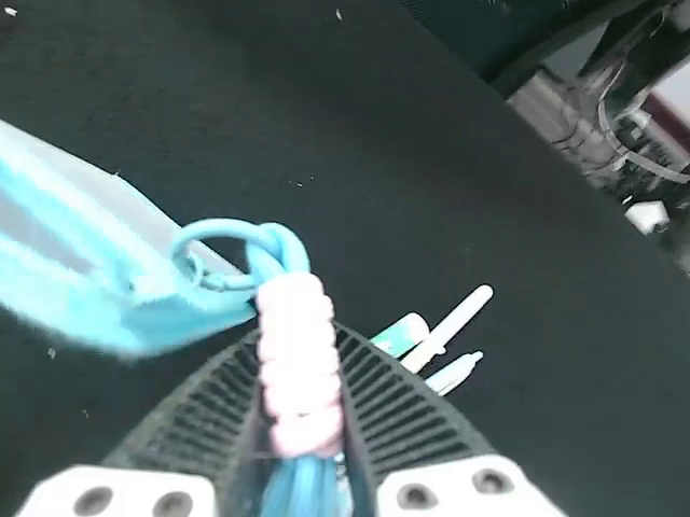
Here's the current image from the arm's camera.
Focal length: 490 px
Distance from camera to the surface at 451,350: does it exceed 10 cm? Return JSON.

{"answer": true}

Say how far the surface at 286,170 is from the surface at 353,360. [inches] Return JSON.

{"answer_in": 10.2}

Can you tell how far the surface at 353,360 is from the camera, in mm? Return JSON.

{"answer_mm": 118}

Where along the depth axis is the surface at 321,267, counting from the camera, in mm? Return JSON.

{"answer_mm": 340}

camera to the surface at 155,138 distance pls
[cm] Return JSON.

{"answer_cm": 34.0}

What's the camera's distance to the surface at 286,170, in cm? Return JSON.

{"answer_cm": 35.8}

